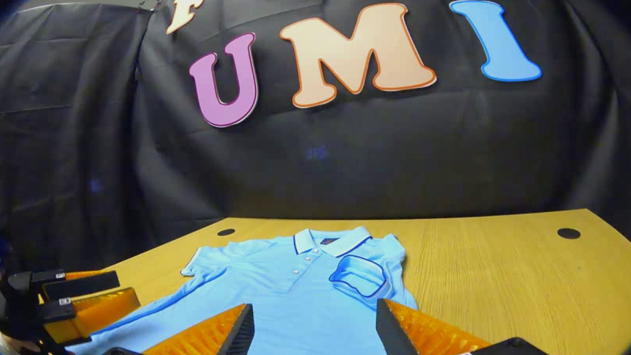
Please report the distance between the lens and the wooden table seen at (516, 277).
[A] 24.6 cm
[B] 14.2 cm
[A]
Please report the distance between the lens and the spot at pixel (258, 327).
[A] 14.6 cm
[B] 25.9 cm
[B]
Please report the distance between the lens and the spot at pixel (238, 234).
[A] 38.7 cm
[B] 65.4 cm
[B]
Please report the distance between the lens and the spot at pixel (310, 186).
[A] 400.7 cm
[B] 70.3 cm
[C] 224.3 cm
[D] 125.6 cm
[B]
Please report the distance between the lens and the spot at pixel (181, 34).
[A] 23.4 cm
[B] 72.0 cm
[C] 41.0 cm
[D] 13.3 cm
[B]
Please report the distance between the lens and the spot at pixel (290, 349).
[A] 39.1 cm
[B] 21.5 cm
[B]
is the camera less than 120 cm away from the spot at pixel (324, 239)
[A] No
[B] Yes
[B]
